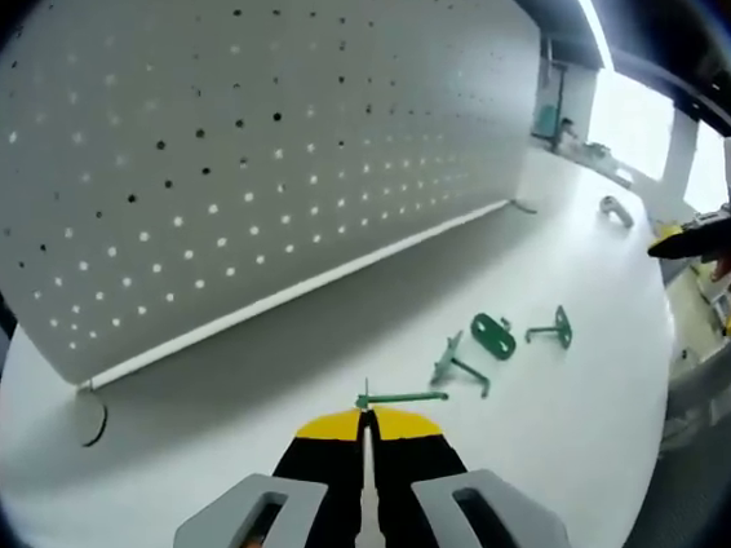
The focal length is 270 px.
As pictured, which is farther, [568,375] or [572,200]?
[572,200]

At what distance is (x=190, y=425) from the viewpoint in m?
0.136

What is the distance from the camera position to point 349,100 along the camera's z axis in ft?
0.584

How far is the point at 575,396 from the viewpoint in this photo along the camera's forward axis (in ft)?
0.514

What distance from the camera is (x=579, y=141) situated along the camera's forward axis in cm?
256.1

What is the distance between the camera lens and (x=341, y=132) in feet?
0.624

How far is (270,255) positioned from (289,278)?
0.107 feet

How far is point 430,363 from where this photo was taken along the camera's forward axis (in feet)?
0.629

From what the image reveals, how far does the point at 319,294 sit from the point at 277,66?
0.191 meters

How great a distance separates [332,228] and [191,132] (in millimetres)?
142

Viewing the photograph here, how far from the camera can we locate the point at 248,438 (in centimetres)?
13.8

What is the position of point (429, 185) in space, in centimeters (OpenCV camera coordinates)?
(7.1, -9.9, 29.1)

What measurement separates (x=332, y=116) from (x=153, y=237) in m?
0.151

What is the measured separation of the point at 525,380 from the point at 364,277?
17.5 centimetres

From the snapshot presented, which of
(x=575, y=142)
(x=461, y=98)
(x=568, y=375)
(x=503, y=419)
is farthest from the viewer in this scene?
(x=575, y=142)

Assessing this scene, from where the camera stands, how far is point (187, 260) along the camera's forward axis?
0.533 feet

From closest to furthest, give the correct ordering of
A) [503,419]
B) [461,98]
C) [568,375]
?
[503,419] → [568,375] → [461,98]

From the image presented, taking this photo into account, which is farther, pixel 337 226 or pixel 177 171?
pixel 337 226

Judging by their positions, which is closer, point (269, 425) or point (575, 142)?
point (269, 425)

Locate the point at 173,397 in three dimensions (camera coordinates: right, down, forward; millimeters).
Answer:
(-141, 90, 150)

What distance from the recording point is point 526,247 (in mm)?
335

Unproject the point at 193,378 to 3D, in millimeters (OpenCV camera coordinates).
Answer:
(-130, 78, 167)

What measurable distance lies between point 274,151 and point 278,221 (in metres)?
0.054
